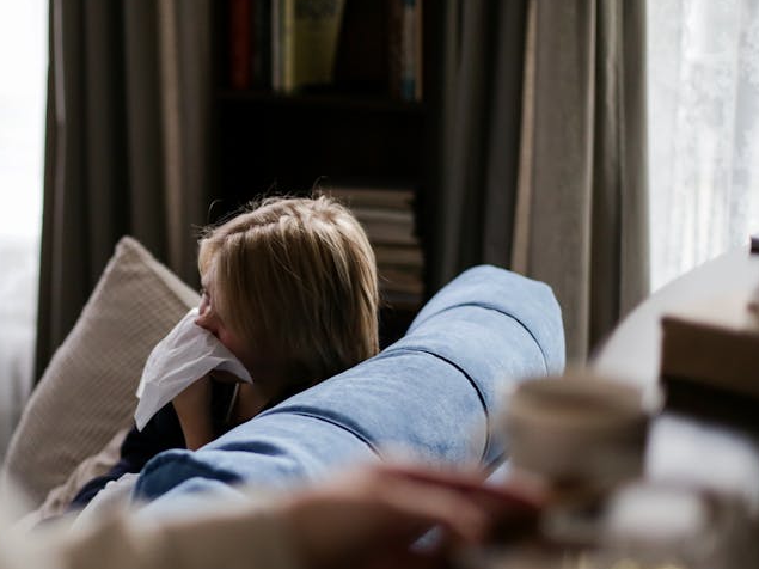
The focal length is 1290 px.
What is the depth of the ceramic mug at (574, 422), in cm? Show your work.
Edge pixels: (496, 429), (649, 429)
Physical span ≈ 9.7 cm
Span in the image = 649 - 496 = 153 px
Depth = focal length × physical span / span in the image = 1290 × 9.7 / 153 = 81.8 cm
